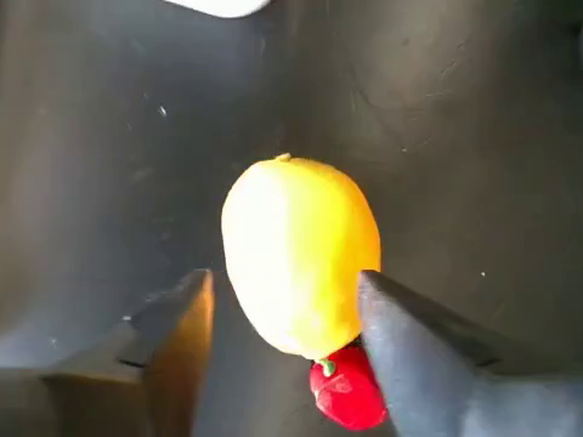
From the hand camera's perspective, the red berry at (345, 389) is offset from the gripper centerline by 62 millimetres down.
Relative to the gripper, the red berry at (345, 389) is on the right.
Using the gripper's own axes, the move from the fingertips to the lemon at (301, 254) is 4 millimetres to the right, 7 millimetres up and 9 millimetres forward.
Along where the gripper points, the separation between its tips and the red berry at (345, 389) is 30 millimetres.
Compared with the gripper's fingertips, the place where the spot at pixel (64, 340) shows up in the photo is lower.
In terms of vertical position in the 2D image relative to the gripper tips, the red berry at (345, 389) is further down.
